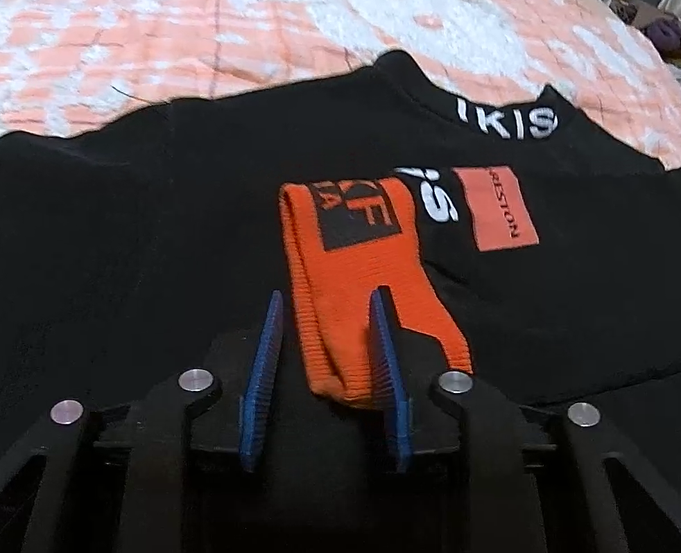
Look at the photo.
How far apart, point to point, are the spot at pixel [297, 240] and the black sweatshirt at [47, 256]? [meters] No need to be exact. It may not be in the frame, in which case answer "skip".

0.09

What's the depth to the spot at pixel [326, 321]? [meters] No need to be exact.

0.14

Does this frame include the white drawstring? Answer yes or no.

No

